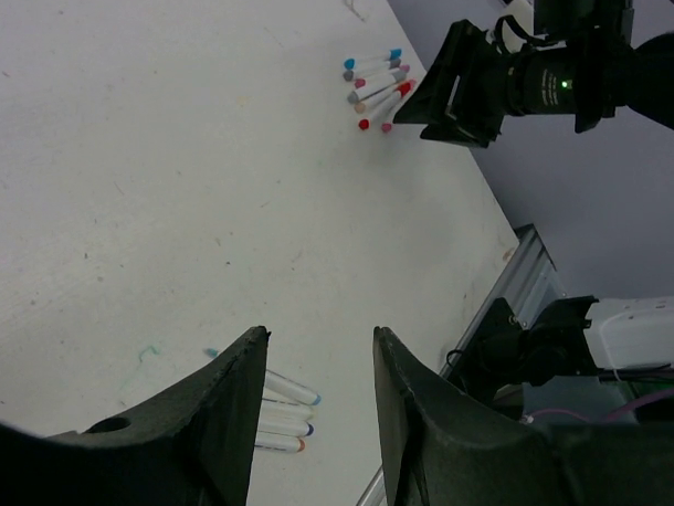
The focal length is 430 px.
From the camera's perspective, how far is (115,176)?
333 mm

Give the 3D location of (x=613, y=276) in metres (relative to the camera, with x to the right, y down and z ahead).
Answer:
(0.465, 0.040, 0.704)

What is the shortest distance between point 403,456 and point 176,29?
1.427 ft

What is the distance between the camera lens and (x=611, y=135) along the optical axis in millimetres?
600

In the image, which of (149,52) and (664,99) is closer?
(664,99)

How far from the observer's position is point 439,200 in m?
0.596

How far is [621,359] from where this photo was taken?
0.414 metres

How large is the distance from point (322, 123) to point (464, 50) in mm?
167

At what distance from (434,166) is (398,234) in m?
0.147

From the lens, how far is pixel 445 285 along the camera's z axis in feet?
1.833

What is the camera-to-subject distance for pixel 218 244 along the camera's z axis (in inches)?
14.67

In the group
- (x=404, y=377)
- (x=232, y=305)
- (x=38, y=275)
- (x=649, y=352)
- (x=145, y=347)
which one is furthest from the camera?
(x=649, y=352)

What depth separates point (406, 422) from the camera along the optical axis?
0.074 m

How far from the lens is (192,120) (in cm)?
38.7

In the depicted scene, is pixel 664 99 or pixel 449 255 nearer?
pixel 664 99

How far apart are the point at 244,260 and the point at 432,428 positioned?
33.3cm

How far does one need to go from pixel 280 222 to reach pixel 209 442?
347 millimetres

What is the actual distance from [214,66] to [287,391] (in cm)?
31.1

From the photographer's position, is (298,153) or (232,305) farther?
(298,153)

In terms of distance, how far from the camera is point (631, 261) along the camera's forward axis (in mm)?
674

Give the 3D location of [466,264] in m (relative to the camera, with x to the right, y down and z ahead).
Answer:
(0.183, 0.016, 0.602)

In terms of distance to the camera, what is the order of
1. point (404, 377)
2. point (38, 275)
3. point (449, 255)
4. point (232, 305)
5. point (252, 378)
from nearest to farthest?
point (404, 377) < point (252, 378) < point (38, 275) < point (232, 305) < point (449, 255)

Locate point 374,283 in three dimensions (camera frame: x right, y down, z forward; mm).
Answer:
(41, 34, 478)
